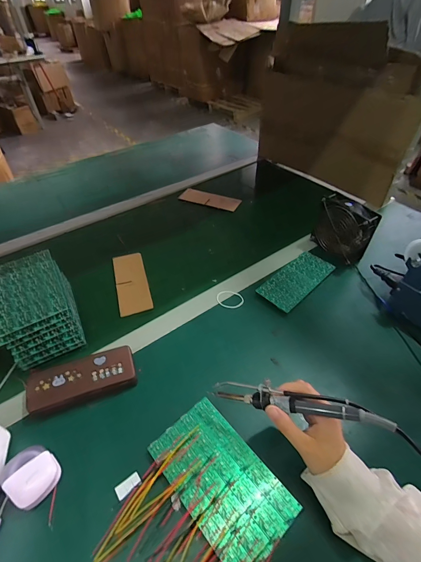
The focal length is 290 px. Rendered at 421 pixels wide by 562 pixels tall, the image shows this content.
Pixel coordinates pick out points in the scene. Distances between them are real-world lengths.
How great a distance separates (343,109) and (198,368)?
740mm

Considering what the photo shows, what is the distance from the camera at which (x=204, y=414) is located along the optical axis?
0.413 m

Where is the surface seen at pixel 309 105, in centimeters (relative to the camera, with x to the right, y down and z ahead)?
(28.2, -49.9, 81.9)

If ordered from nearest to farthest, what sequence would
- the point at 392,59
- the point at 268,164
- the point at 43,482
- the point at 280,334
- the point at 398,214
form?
the point at 43,482
the point at 280,334
the point at 392,59
the point at 398,214
the point at 268,164

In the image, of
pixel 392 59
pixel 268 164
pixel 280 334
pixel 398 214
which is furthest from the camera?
pixel 268 164

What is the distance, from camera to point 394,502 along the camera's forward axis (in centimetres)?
30.2

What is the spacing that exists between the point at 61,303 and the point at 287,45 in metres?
0.886

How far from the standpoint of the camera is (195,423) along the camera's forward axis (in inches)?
15.97

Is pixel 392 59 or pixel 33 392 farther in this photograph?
pixel 392 59

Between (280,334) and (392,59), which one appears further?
(392,59)

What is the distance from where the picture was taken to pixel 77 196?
3.010ft

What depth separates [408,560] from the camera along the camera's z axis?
0.947 feet

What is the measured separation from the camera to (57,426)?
416mm

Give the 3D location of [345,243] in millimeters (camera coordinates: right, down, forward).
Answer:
(289, -81, 618)

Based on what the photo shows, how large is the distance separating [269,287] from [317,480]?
33.2 centimetres

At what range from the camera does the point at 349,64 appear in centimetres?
68.5

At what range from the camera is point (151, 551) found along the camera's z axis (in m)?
0.320

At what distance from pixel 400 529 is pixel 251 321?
0.325m

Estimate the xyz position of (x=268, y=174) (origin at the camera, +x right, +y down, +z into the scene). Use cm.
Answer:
(20.8, -38.3, 104.2)

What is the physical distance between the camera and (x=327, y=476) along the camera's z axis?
32.4 centimetres

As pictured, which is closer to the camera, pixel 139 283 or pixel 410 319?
pixel 410 319

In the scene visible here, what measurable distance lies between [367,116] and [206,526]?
86.4 cm

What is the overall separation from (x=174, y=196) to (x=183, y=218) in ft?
0.411
